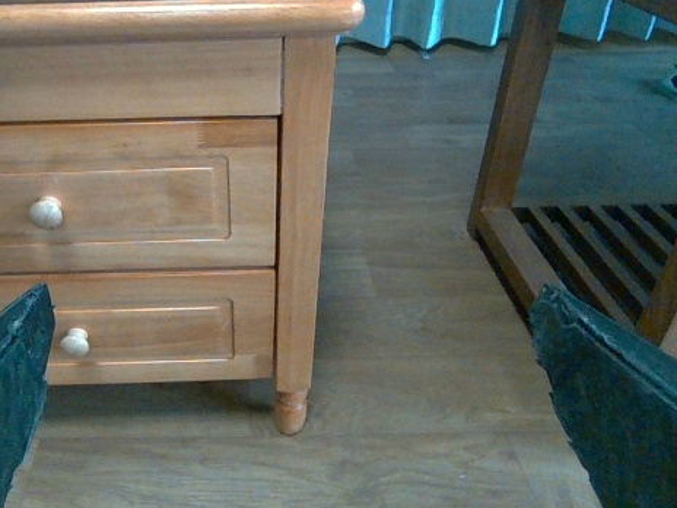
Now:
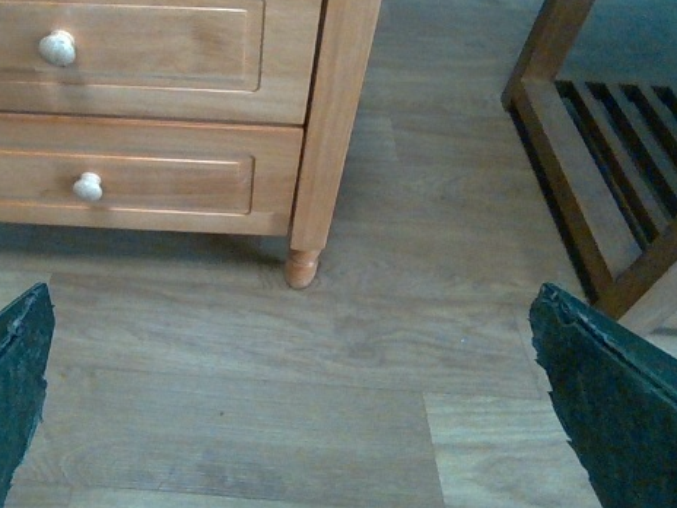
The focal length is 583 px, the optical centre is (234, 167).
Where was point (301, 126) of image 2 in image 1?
[272, 267]
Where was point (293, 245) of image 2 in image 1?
[279, 387]
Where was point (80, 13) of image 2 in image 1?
[67, 181]
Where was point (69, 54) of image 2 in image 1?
[57, 217]
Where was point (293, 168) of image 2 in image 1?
[270, 308]
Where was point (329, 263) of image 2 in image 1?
[319, 405]
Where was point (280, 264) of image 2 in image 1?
[270, 411]
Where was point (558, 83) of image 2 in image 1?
[515, 210]
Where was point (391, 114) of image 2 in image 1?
[365, 252]
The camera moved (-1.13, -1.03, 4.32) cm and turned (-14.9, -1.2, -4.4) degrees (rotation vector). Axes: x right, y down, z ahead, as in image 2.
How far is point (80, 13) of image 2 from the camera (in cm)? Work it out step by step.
In image 1: (67, 181)
Lens distortion: small
With the camera's turn undone = (67, 181) rotated by (14.9, 1.2, 4.4) degrees = (81, 14)
Shift in x = 81 − 80 = 1 px, too small to triangulate
Depth ≈ 40.4 cm
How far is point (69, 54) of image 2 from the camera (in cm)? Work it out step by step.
In image 1: (57, 217)
Lens distortion: small
With the camera's turn undone = (57, 217) rotated by (14.9, 1.2, 4.4) degrees = (70, 51)
Shift in y = 51 − 54 = -3 px, too small to triangulate
Depth ≈ 41.2 cm
